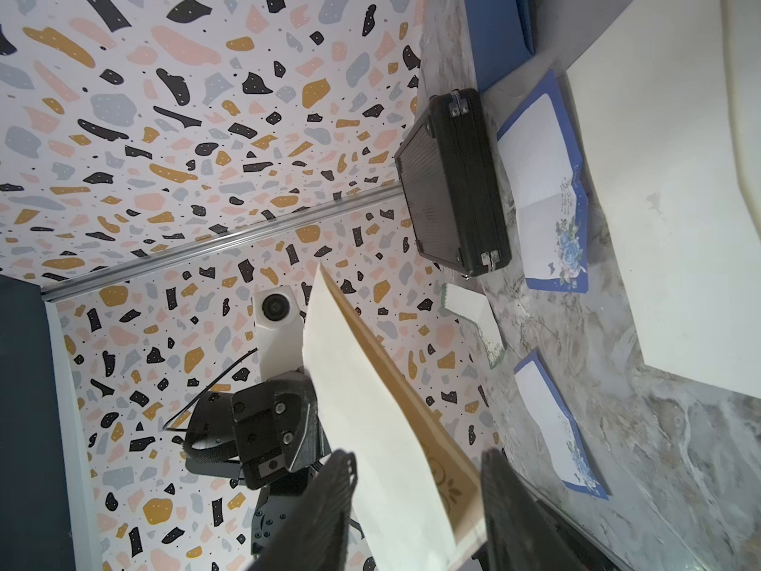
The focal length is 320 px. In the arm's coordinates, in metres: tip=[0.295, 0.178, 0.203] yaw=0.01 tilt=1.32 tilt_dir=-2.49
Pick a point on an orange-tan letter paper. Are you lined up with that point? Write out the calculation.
Orange-tan letter paper: at (444, 475)
Spot straight below the gripper: right of the image
Gap right in the image ≈ 0.005 m, ignoring height (the point only appears left of the landing spot because of the viewpoint)
Gap up in the image ≈ -0.018 m
Image right, in the arm's axes = (cos(yaw), sin(yaw)) = (cos(0.01), sin(0.01)) = (1.000, 0.010)
Image up, in the arm's axes = (-sin(yaw), cos(yaw)) = (-0.010, 1.000)
Move = gap right × image right + gap up × image up = 0.005 × (1.000, 0.010) + (-0.018) × (-0.010, 1.000) = (0.005, -0.018) m
New position = tip + move = (0.295, 0.178) + (0.005, -0.018) = (0.300, 0.160) m
Length of the move = √(0.005² + (-0.018)²) = 0.019 m
Lined up (within 0.02 m)? 0.019 < 0.02, so yes
